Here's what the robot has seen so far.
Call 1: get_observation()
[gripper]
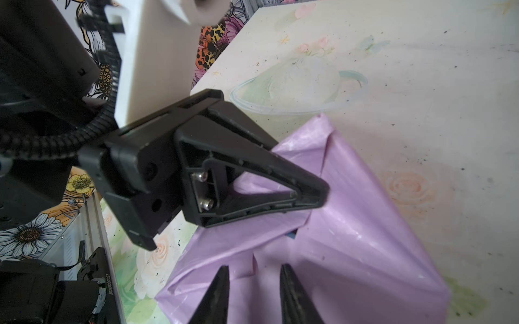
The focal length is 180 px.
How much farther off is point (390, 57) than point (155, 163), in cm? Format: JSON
{"answer_cm": 19.4}
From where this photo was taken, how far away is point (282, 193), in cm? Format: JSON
{"answer_cm": 10.7}
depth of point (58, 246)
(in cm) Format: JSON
{"answer_cm": 48.6}
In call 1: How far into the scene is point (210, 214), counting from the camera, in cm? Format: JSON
{"answer_cm": 11.3}
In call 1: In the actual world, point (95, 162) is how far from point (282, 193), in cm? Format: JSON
{"answer_cm": 8.9}
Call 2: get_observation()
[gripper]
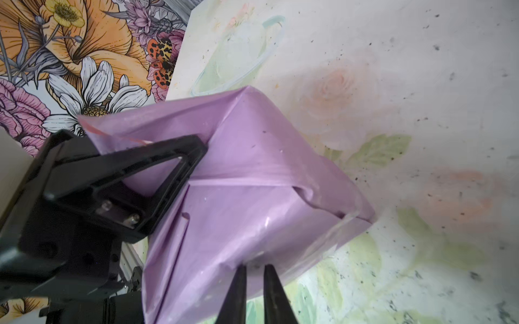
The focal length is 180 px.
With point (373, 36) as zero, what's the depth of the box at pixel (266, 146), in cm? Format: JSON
{"answer_cm": -10.9}
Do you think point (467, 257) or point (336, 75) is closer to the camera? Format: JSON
{"answer": "point (467, 257)"}
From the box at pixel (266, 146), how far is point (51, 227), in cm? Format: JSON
{"answer_cm": 11.0}
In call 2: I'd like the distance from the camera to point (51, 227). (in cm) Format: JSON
{"answer_cm": 8.7}
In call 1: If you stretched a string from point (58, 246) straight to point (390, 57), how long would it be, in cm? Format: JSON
{"answer_cm": 84.0}
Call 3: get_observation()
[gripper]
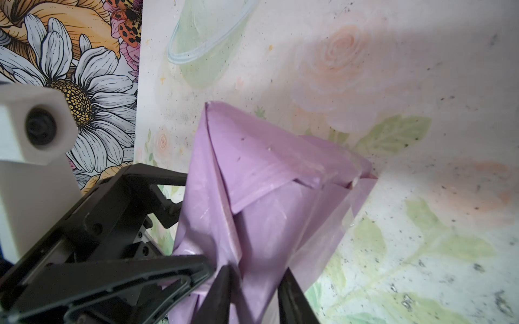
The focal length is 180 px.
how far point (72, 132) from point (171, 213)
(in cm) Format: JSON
{"answer_cm": 9.8}
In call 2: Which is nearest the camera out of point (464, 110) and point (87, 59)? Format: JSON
{"answer": "point (464, 110)"}
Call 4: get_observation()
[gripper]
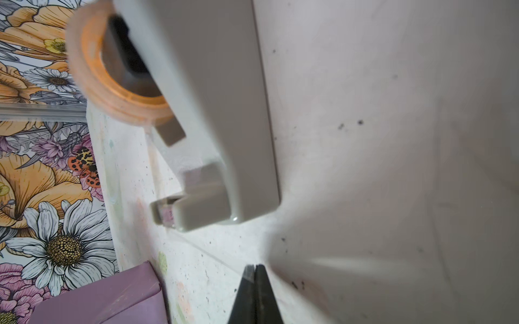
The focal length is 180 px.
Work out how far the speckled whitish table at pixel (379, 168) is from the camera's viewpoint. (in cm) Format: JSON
{"answer_cm": 5.7}
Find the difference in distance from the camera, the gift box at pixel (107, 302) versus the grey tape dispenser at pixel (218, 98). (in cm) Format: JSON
{"answer_cm": 16.1}
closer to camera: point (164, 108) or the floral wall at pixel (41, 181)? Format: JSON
{"answer": "point (164, 108)"}
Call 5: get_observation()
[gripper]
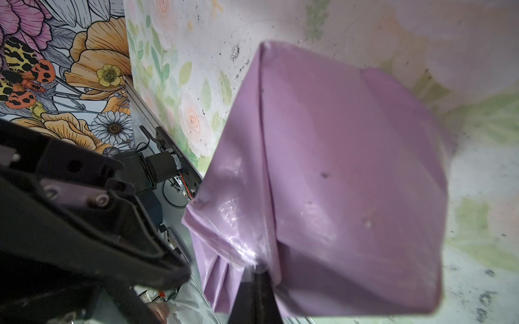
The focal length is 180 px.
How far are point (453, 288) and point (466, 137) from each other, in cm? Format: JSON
{"answer_cm": 11.8}
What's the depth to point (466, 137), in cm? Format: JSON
{"answer_cm": 11.8}
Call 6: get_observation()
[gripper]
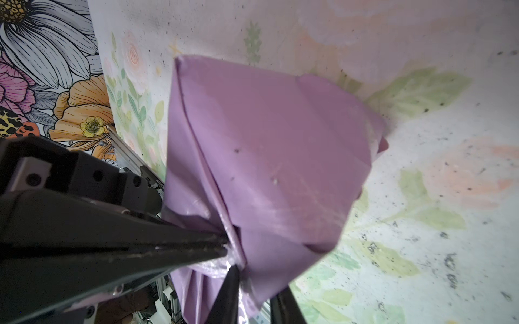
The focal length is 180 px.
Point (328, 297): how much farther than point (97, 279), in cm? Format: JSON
{"answer_cm": 16.7}
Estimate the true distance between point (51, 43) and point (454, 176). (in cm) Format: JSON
{"answer_cm": 71.6}
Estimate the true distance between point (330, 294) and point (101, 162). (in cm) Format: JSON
{"answer_cm": 27.2}
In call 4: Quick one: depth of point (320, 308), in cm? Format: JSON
{"answer_cm": 8.0}
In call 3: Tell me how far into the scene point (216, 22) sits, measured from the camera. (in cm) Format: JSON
{"answer_cm": 29.2}
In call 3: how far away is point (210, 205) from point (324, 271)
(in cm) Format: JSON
{"answer_cm": 15.8}
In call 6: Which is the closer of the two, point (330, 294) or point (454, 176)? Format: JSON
{"answer": "point (454, 176)"}
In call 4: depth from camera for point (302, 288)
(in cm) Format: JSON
{"answer_cm": 8.6}
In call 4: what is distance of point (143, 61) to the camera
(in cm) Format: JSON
{"answer_cm": 6.2}
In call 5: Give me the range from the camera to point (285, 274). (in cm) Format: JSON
{"answer_cm": 8.1}
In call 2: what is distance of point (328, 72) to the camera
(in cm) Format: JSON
{"answer_cm": 22.4}
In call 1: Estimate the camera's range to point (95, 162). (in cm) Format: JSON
{"answer_cm": 7.4}
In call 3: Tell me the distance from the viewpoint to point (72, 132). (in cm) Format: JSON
{"answer_cm": 11.0}
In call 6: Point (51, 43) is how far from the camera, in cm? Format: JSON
{"answer_cm": 41.0}
